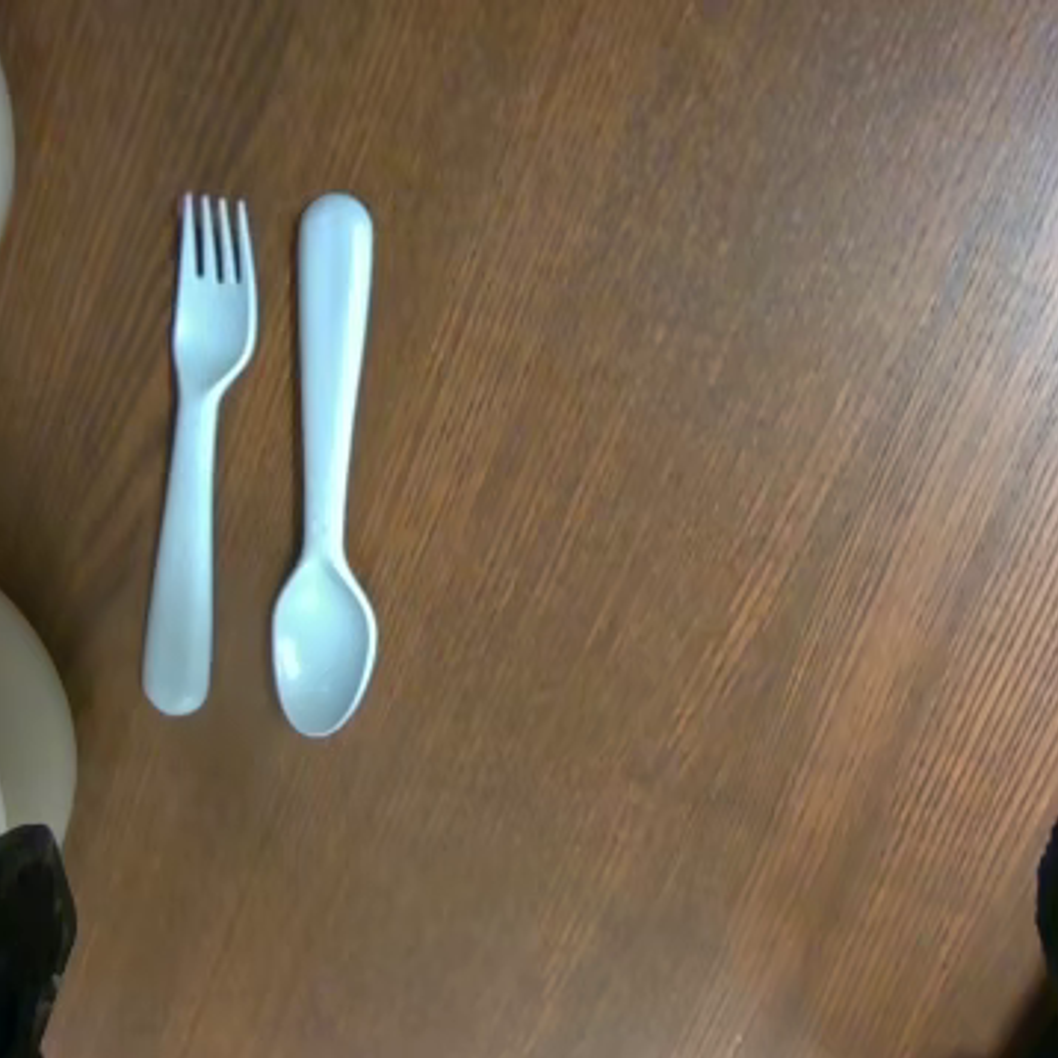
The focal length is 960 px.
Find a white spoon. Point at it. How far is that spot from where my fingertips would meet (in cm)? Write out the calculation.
Where the fingertips would meet: pixel (527, 880), depth ~ 9.5 cm
White spoon: pixel (323, 616), depth ~ 29.5 cm
Ahead = object depth - fingertip depth = 29.5 - 9.5 = 20.0 cm
Right of the fingertips ~ -6.3 cm
Down from the fingertips ~ -0.8 cm
Total distance = sqrt(ahead**2 + right**2 + down**2) = sqrt(20.0**2 + (-6.3)**2 + (-0.8)**2) = 21.0 cm
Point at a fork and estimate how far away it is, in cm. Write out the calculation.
Position in the image: (214, 335)
Opposite edges: (182, 714), (224, 202)
Size in pixels = sqrt((224 - 182)**2 + (714 - 202)**2) = 514 px
Real size ~ 16.0 cm
Depth = focal length * real size / size in pixels = 960 * 16.0 / 514 = 29.9 cm
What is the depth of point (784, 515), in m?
0.280
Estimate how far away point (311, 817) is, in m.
0.315
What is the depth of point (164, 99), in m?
0.285
